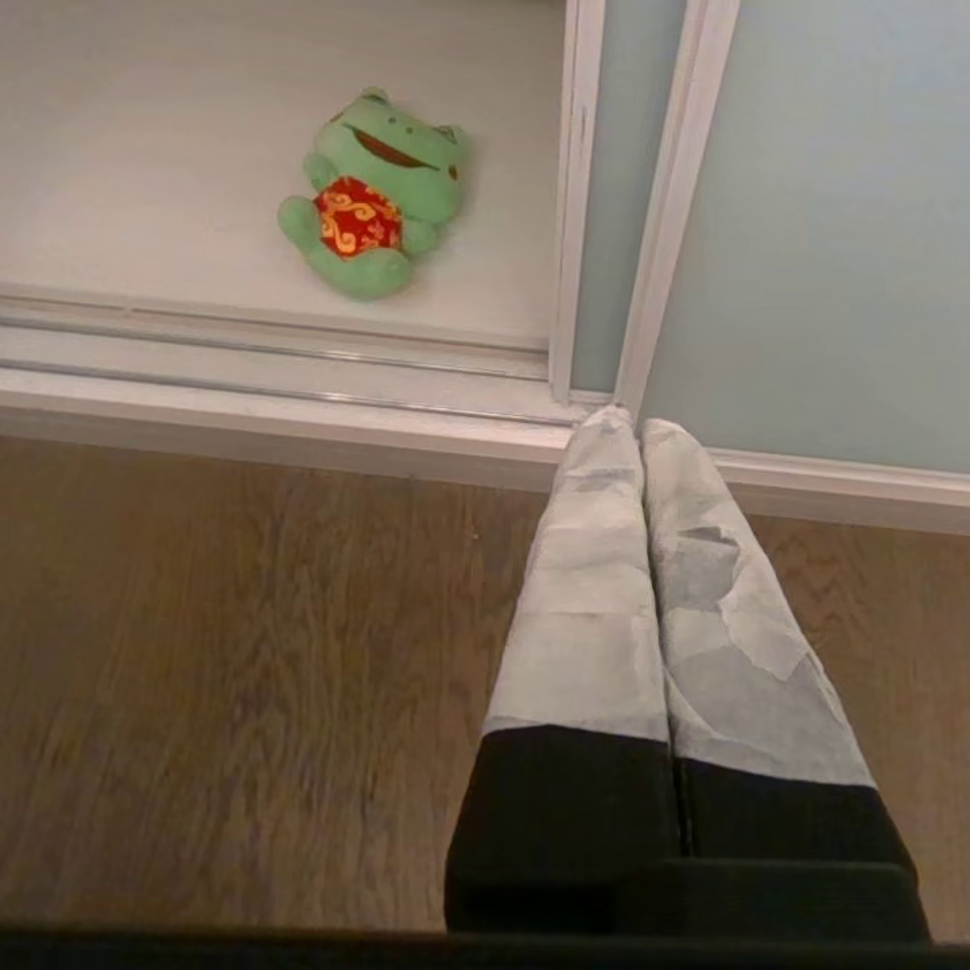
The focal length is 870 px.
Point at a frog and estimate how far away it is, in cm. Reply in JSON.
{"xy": [383, 163], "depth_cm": 70.7}
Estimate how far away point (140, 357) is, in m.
0.720
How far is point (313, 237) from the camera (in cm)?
69.5
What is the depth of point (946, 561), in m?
0.753
